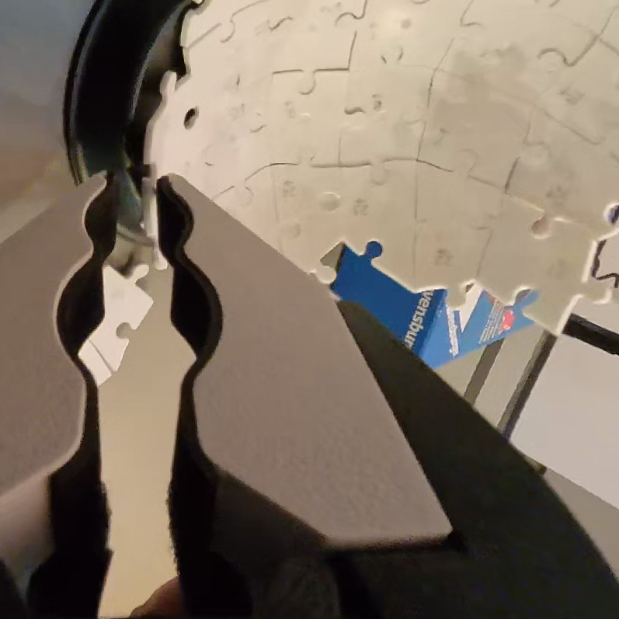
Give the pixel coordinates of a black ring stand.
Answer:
[103, 53]

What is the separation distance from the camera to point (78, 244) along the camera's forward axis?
0.326ft

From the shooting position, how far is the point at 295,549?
70 mm

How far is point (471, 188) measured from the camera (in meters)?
0.198

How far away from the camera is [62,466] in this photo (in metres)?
0.067

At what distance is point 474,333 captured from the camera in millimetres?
315

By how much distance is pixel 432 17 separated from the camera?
16.9 centimetres

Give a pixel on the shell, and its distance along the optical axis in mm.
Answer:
(402, 78), 185 mm
